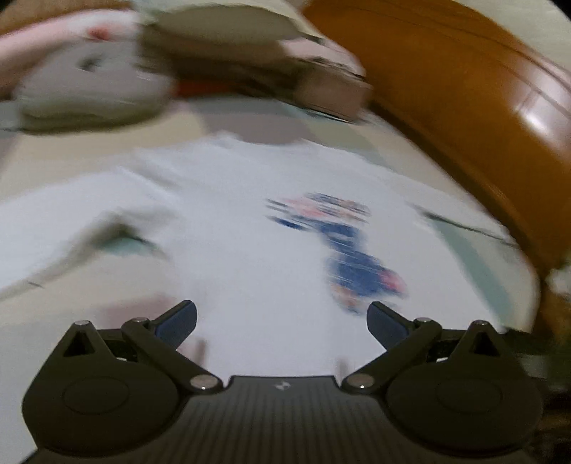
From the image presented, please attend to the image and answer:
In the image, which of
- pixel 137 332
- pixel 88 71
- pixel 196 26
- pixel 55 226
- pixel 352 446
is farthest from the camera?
pixel 196 26

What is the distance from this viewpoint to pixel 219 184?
1.042ft

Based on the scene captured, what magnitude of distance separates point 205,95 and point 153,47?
182 mm

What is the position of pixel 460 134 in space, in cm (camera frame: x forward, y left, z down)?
(69.2, -57.0, -32.2)

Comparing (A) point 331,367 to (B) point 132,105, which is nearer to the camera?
(A) point 331,367

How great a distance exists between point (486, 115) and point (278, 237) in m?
0.810

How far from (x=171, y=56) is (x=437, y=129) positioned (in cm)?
83.5

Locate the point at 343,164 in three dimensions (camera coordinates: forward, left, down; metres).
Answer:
(0.467, -0.106, -0.124)

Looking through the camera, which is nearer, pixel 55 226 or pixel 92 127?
pixel 55 226

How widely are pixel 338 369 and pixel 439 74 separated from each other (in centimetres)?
97.9

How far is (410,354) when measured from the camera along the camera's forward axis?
0.071 metres

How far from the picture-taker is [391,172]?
53.7 centimetres

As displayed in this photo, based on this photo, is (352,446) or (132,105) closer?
(352,446)

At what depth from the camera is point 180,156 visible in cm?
33.2

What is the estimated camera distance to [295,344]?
20.5cm

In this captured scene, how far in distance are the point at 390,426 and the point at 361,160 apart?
0.513 m

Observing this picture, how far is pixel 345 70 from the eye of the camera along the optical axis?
0.652 meters

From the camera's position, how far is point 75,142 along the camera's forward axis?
0.964 feet

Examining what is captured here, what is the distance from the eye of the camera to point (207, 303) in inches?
8.08

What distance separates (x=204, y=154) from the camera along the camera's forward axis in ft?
1.149

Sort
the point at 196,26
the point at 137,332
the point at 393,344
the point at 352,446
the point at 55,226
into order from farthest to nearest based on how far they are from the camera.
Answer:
the point at 196,26
the point at 55,226
the point at 393,344
the point at 137,332
the point at 352,446

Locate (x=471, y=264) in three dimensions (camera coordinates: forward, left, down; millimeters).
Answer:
(396, -339, 57)

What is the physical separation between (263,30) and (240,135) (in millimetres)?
308
